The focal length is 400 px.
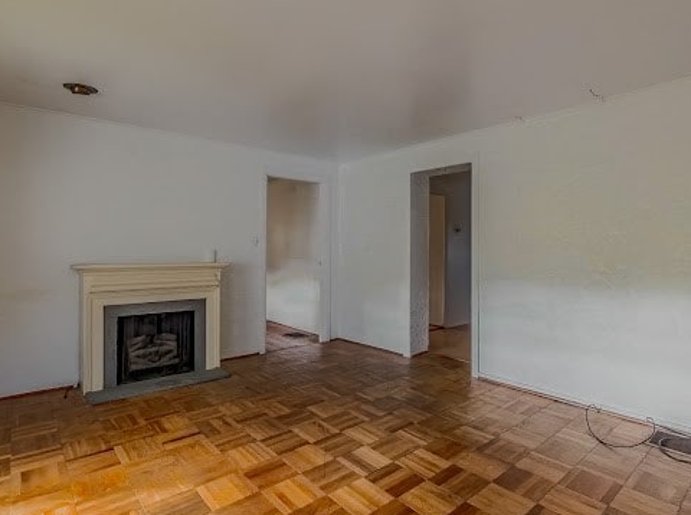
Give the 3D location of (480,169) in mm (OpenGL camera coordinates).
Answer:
(1230, 815, -3650)

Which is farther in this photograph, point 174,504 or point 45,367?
point 45,367

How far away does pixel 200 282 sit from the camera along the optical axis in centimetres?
373

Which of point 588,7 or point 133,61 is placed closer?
point 588,7

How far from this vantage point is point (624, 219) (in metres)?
2.85

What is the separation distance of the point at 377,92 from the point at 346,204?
2.33 metres

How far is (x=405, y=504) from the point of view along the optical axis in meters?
1.89

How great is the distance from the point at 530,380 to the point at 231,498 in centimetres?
256

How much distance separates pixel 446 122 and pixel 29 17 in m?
2.87

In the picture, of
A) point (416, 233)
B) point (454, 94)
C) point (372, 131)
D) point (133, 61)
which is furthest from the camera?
point (416, 233)

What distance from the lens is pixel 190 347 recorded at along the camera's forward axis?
150 inches

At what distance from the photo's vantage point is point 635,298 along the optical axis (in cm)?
282

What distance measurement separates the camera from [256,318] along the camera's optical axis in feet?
14.5

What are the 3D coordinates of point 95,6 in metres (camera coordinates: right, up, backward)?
(-1.14, 1.15, -1.78)

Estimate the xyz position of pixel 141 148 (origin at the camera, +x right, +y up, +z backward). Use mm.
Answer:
(-1879, 1006, -3633)

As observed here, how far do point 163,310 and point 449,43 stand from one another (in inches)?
122

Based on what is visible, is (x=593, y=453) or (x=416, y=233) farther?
(x=416, y=233)

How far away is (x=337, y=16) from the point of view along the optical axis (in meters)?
1.85

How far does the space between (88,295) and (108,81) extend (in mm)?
1651

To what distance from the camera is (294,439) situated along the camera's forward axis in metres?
2.52

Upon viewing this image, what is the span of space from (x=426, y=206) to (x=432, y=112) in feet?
4.71

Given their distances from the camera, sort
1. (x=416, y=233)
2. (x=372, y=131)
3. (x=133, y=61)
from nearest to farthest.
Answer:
1. (x=133, y=61)
2. (x=372, y=131)
3. (x=416, y=233)

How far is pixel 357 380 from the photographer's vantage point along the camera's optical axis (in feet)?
11.9
